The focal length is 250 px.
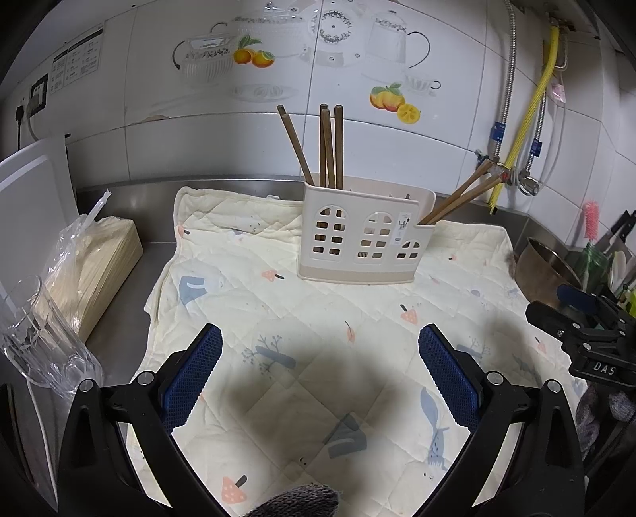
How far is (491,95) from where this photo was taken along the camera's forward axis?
32.9 cm

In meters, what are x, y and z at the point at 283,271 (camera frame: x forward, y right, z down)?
(0.363, -0.055, 0.021)

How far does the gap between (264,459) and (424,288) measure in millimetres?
333

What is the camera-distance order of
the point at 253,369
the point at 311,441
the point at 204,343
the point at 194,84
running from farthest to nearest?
the point at 194,84
the point at 253,369
the point at 311,441
the point at 204,343

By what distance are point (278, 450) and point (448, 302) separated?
0.32 meters

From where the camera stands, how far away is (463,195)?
0.29 metres

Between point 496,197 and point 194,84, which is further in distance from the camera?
point 496,197

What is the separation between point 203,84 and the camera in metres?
0.28

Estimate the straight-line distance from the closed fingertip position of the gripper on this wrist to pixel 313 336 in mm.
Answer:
158

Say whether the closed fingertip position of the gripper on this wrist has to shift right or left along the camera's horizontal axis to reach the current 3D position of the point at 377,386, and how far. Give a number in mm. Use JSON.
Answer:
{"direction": "right", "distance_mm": 61}

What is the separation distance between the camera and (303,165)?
264 mm

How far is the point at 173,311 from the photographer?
0.855 feet

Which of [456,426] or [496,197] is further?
[496,197]

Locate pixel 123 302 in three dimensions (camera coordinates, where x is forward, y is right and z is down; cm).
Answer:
(27.0, -28.9, 6.7)

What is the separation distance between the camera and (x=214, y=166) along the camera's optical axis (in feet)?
1.20

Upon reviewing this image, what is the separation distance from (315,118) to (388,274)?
0.27 metres

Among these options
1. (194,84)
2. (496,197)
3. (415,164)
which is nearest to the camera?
(194,84)

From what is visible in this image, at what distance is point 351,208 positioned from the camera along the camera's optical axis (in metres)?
0.29

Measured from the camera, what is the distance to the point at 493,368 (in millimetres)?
244

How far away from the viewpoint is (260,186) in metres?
0.37

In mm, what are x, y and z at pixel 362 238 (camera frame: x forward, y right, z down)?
(319, 55, -25)

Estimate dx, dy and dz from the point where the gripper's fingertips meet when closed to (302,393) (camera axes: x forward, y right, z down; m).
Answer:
(0.084, -0.018, 0.100)

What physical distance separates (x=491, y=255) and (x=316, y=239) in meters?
0.45

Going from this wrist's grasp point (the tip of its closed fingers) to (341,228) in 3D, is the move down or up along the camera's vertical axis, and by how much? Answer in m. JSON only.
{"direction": "up", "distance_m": 0.072}

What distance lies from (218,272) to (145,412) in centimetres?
30.2

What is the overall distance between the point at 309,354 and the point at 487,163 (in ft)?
1.09
